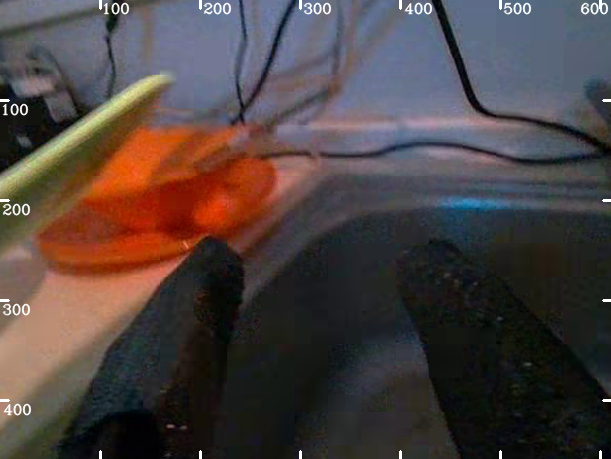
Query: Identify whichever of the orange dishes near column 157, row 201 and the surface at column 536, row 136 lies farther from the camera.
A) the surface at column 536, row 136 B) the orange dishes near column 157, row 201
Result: A
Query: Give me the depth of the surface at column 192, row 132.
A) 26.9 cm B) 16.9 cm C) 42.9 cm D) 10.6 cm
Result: C
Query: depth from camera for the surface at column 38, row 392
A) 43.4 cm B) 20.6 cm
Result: B
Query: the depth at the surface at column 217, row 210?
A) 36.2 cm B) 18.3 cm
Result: A
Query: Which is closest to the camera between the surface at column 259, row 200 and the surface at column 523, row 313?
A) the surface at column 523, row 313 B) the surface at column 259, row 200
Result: A
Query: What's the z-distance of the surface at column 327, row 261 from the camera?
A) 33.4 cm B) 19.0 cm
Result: A
